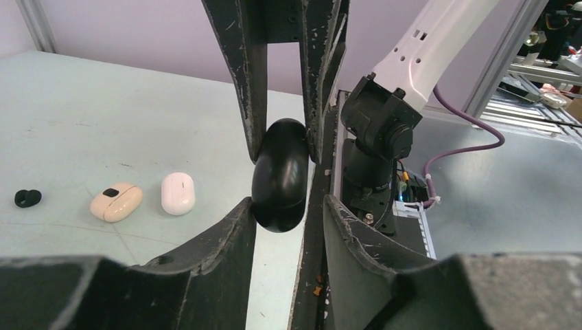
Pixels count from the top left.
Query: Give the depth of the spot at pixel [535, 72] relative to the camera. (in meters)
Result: 0.953 meters.
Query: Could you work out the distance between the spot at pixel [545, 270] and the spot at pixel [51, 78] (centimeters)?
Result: 78.9 centimeters.
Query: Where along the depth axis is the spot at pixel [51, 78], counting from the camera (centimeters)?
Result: 59.6 centimeters.
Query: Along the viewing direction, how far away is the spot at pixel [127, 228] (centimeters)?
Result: 34.1 centimeters.
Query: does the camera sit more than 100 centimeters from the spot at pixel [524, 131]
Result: No.
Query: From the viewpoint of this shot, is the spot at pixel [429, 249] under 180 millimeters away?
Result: No.
